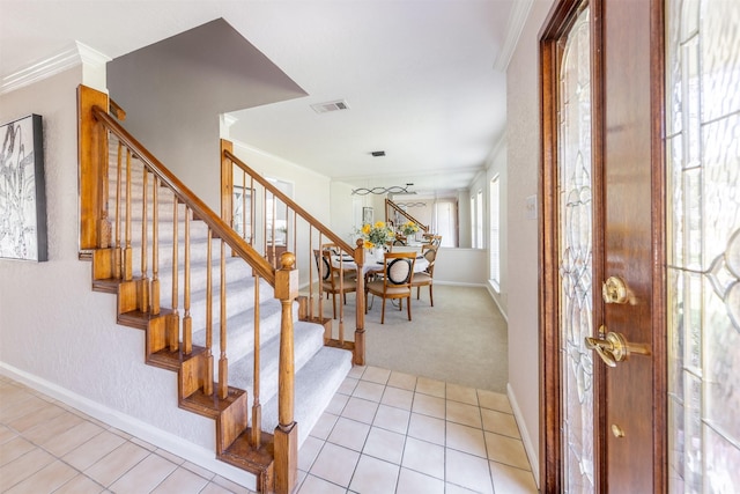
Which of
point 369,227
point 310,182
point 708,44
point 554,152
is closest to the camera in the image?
point 708,44

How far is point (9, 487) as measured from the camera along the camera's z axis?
50.8 inches

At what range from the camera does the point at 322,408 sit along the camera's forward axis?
1.79 m

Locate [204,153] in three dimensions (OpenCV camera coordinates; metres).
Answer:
(-1.77, -1.00, 2.89)

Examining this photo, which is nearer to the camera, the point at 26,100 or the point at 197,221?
the point at 26,100

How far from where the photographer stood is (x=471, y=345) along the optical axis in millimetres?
2838

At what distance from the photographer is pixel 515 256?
1.71 meters

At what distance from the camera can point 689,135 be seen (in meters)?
0.53

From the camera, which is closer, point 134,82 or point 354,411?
point 354,411

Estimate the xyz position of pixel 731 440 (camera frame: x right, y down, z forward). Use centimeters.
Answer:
(62, 33, 46)

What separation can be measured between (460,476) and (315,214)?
4980 mm

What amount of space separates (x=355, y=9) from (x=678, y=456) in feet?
7.03

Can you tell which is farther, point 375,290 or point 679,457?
point 375,290

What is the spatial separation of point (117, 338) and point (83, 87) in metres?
1.60

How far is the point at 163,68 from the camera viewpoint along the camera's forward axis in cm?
310

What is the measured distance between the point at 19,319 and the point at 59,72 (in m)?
1.85

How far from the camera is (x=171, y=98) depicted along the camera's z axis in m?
3.07

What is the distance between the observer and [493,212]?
187 inches

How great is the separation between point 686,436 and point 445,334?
265 cm

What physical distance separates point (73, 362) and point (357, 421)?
1.91m

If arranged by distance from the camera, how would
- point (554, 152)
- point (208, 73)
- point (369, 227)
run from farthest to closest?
point (369, 227), point (208, 73), point (554, 152)

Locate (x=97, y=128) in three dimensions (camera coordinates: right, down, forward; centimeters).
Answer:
(-178, -77, 177)

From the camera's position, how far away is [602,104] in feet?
2.47
